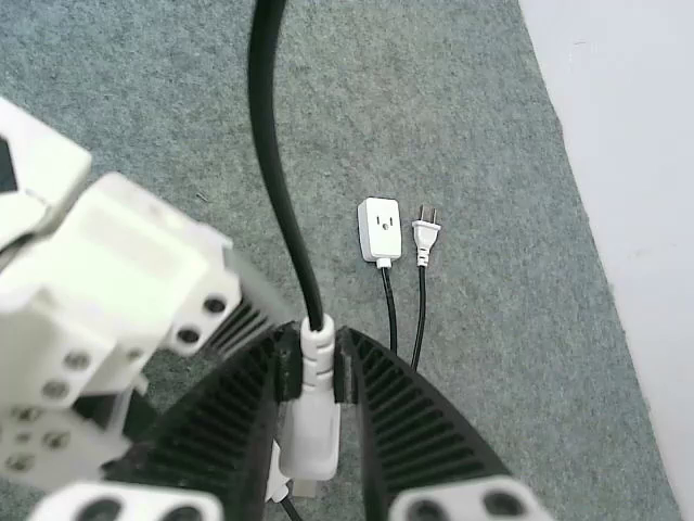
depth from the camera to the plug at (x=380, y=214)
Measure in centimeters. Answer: Depth: 39.5 centimeters.
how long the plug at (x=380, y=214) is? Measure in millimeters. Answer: Looks like 56 millimeters.
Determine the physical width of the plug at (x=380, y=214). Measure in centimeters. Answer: Approximately 3.4 centimeters.
